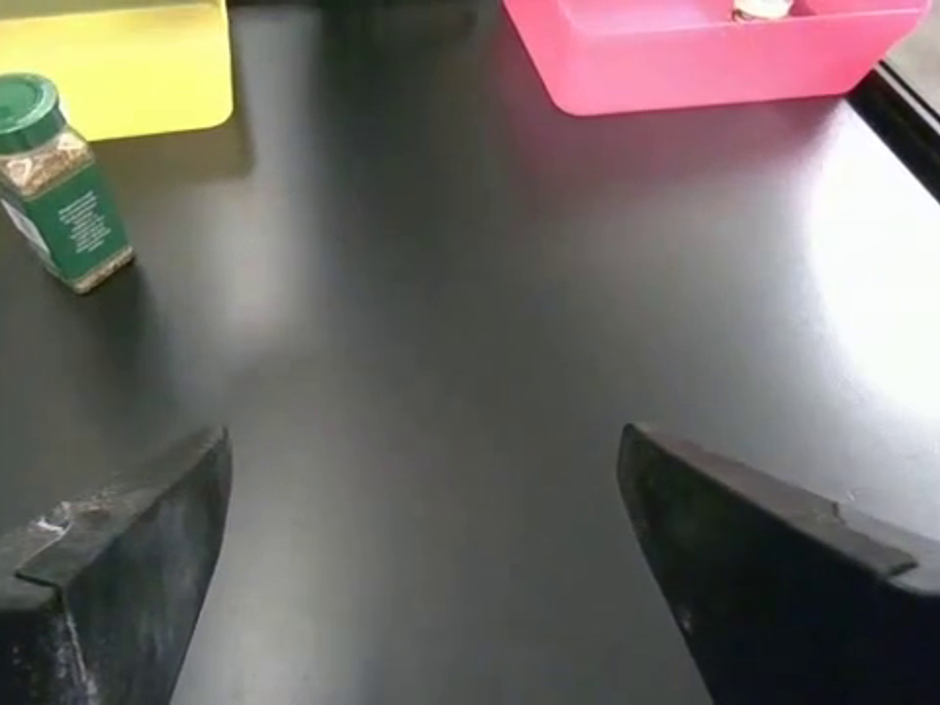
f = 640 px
Getting the fingertips onto the green-lidded jar at <34, 153> requires moving 17 cm to the left, 4 cm up and 21 cm forward.
